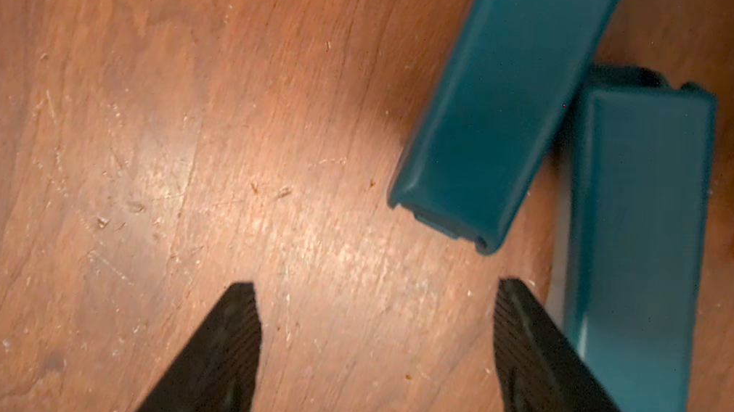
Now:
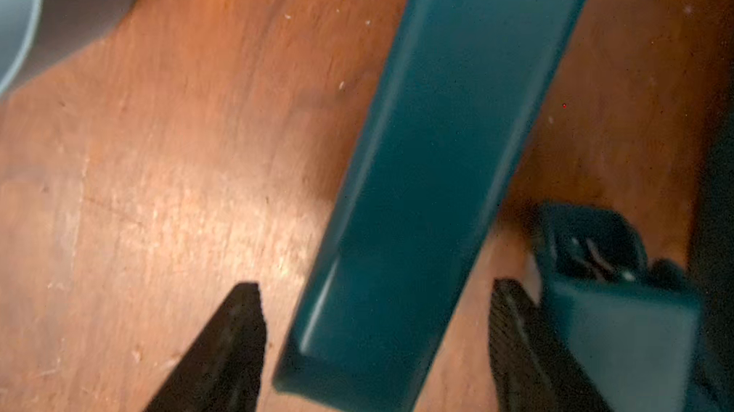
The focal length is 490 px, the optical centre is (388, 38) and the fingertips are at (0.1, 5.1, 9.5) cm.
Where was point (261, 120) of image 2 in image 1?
out of view
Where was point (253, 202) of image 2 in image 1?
[368, 55]
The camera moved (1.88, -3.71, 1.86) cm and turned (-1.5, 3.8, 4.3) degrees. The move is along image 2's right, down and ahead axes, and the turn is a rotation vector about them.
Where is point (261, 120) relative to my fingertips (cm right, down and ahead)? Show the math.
In image 1: out of view, so can't triangulate
Estimated depth ≈ 11.8 cm
Right of the camera ≈ -3.0 cm
Down from the camera ≈ 1.8 cm
From the fingertips = (right, down, depth) - fingertips = (-3.0, 1.8, 11.8) - (0.1, 5.1, 9.5) = (-3.1, -3.3, 2.3) cm
Between the fingers? no
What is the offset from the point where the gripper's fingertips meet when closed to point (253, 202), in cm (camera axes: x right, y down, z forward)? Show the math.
In image 1: (368, 55)
Lens distortion: small
Without the rotation = (368, 55) rotated by (1.5, -3.8, -4.3) degrees = (336, 45)
Shift in y = 45 - 202 = -157 px
Pixels from centre = 45 - 38 = 7 px
Depth = (focal length * move down - pixels from centre * move ahead) / shift = (490 * (-3.71) - 7 * 1.86) / (-157) = (-1817.9 - 13.02) / (-157) = -1830.92 / (-157) = 11.7 cm
Right of the camera ≈ -3.2 cm
Down from the camera ≈ 3.6 cm
From the fingertips = (right, down, depth) - fingertips = (-3.2, 3.6, 11.7) - (0.1, 5.1, 9.5) = (-3.3, -1.5, 2.2) cm
Between the fingers? no
